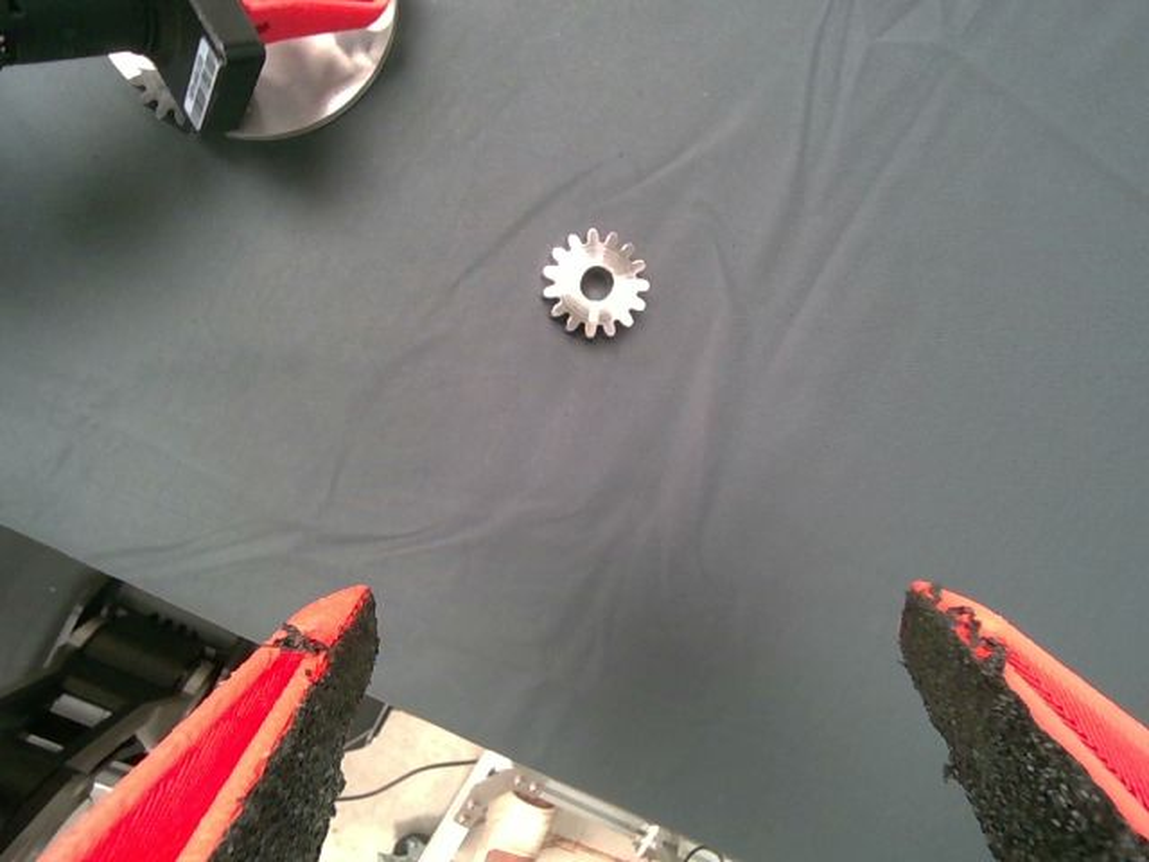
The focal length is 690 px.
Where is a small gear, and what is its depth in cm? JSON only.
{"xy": [604, 264], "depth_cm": 32.5}
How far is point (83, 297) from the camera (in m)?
0.323
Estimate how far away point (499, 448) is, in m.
0.357
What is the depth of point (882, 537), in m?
0.387
